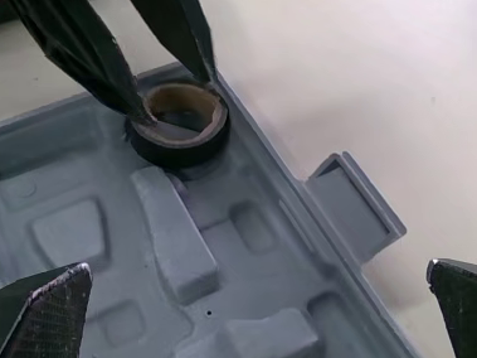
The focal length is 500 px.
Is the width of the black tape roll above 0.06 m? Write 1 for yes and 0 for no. 0
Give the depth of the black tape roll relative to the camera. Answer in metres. 0.211
